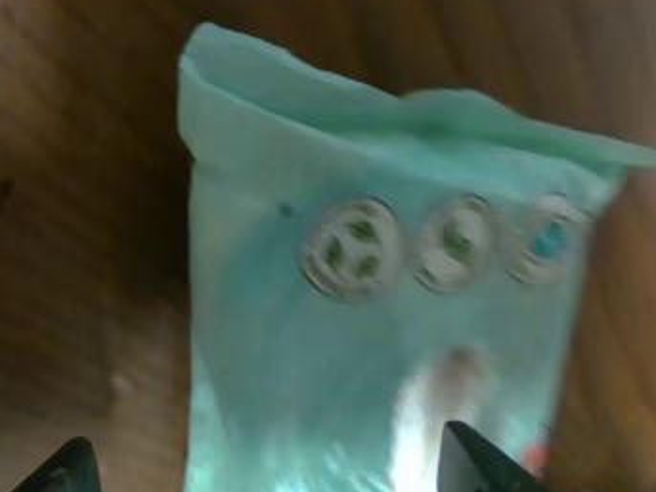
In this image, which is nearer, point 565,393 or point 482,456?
point 482,456

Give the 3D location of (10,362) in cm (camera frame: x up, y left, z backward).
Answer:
(-1.8, 4.8, -8.9)

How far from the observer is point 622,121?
16.0 cm

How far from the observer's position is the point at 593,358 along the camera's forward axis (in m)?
0.196

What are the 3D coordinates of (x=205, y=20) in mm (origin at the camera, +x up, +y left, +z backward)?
(33, 18, -89)

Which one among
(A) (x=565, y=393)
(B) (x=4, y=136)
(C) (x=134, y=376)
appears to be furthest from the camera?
(A) (x=565, y=393)

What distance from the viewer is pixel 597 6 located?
0.456ft

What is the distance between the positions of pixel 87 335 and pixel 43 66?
4.2 cm

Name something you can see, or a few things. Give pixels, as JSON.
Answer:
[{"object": "green pouch", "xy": [375, 397]}]

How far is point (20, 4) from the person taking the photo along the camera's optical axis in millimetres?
74

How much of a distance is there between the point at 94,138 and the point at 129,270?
0.022 meters

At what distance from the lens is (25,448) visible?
0.096m

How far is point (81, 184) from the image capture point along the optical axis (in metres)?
0.087

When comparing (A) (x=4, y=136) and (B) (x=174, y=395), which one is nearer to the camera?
(A) (x=4, y=136)

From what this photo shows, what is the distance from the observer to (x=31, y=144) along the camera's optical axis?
3.18 inches

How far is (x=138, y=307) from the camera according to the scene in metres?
0.099

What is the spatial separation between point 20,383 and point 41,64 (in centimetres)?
4.9

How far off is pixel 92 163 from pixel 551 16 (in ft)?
0.318
